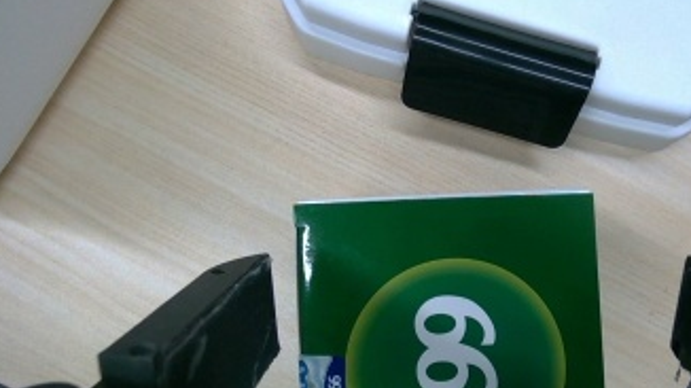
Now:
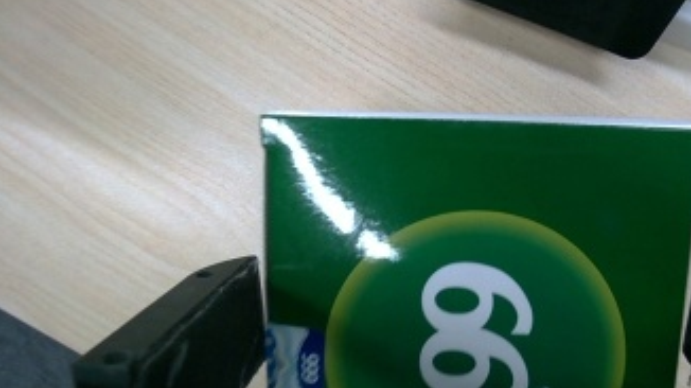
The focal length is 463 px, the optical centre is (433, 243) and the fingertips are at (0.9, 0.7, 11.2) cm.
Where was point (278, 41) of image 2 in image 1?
[280, 151]
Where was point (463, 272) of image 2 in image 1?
[442, 302]
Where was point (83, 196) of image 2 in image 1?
[113, 287]
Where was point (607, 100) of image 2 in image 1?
[540, 179]
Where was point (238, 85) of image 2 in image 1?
[248, 187]
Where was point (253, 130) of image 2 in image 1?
[261, 222]
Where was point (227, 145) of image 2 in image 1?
[239, 236]
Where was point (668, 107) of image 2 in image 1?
[588, 180]
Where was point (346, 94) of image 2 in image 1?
[336, 188]
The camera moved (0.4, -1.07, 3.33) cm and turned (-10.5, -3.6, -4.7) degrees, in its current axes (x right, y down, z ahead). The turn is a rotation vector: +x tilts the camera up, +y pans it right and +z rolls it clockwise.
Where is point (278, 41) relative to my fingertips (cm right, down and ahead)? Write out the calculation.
In image 1: (280, 151)
Lens distortion: small
With the camera's turn undone = (280, 151) rotated by (10.5, 3.6, 4.7) degrees = (316, 49)
Parallax in x = 316 - 278 = 38 px
Pixels from centre = 316 - 433 = -117 px
Depth = (focal length * move right - pixels from centre * move ahead) / parallax = (463 * 0.4 - (-117) * 3.33) / 38 = (185.2 - (-389.61)) / 38 = 574.81 / 38 = 15.1 cm
Right of the camera = (x - centre x) * depth / focal length = (278 - 433) * 15.1 / 463 = -5.1 cm
Down from the camera = (y - centre y) * depth / focal length = (41 - 243) * 15.1 / 463 = -6.6 cm
Offset = (right, down, depth) - fingertips = (-5.1, -6.6, 15.1) - (0.9, 0.7, 11.2) = (-6.0, -7.3, 3.9) cm
Would closing now pinch that exact spot? no
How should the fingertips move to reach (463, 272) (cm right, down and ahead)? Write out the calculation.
In image 1: (442, 302)
Lens distortion: small
With the camera's turn undone = (442, 302) rotated by (10.5, 3.6, 4.7) degrees = (470, 219)
Parallax in y = 219 - 272 = -53 px
Pixels from centre = 219 - 243 = -24 px
Depth = (focal length * move down - pixels from centre * move ahead) / parallax = (463 * (-1.07) - (-24) * 3.33) / (-53) = (-495.41 - (-79.92)) / (-53) = -415.49 / (-53) = 7.8 cm
Right of the camera = (x - centre x) * depth / focal length = (463 - 433) * 7.8 / 463 = 0.5 cm
Down from the camera = (y - centre y) * depth / focal length = (272 - 243) * 7.8 / 463 = 0.5 cm
Offset = (right, down, depth) - fingertips = (0.5, 0.5, 7.8) - (0.9, 0.7, 11.2) = (-0.4, -0.2, -3.4) cm
Would closing now pinch that exact spot? maybe
